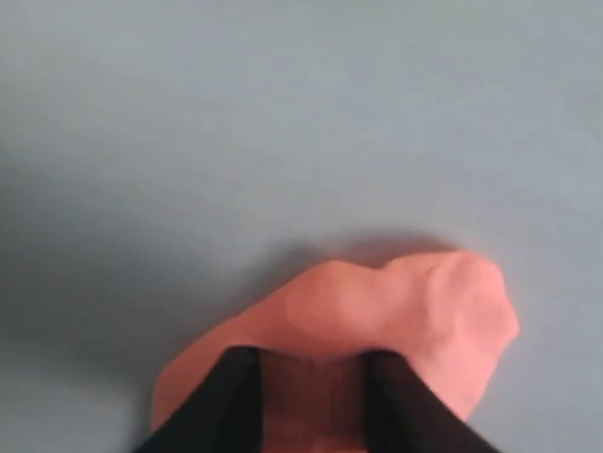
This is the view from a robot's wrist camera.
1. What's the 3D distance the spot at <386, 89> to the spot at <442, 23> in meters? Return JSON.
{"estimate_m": 0.015}
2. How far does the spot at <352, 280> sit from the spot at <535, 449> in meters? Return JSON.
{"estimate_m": 0.054}
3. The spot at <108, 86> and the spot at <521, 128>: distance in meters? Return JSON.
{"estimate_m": 0.076}
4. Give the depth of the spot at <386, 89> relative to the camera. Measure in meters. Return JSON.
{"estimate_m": 0.107}
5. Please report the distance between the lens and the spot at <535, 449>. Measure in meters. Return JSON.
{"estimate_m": 0.121}
